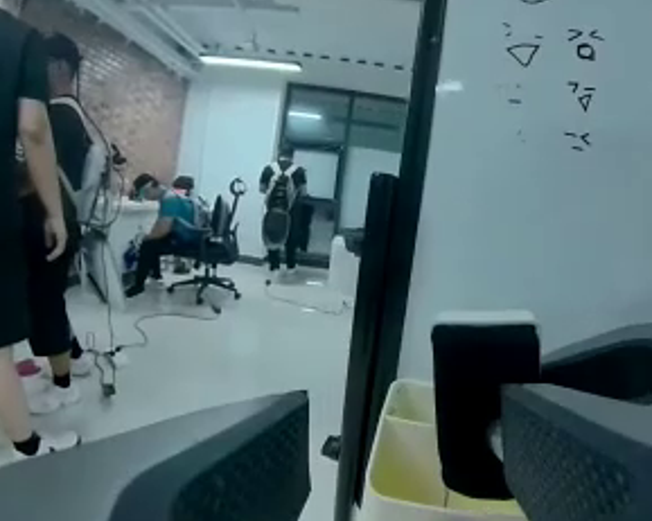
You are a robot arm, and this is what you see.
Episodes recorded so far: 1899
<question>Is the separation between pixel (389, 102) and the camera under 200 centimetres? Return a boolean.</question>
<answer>false</answer>
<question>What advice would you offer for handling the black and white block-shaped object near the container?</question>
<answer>Grasp it firmly by its sides.</answer>
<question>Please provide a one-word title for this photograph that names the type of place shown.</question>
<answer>Office</answer>
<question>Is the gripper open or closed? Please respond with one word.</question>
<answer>Open</answer>
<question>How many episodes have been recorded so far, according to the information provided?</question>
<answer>1899 episodes</answer>
